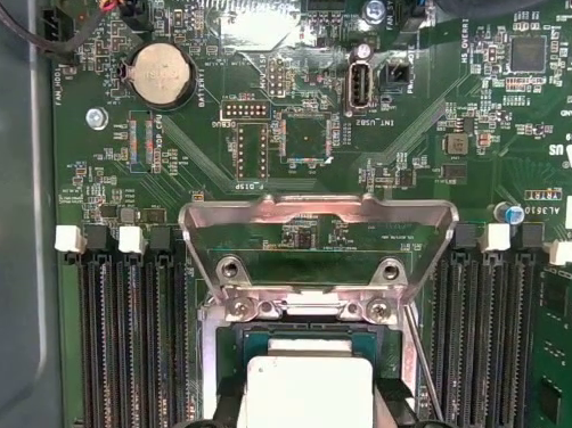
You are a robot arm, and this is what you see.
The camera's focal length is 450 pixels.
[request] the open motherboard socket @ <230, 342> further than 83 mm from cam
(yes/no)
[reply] Yes.
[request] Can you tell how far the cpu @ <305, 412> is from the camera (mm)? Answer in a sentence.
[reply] In this image, the depth of the cpu @ <305, 412> is roughly 149 mm.
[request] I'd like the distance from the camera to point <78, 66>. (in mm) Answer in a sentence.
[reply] Point <78, 66> lies at roughly 157 mm from the camera.
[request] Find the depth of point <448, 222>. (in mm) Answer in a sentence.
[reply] Measured from the camera, point <448, 222> is 155 mm away.
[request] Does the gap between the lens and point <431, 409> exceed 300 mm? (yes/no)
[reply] No.
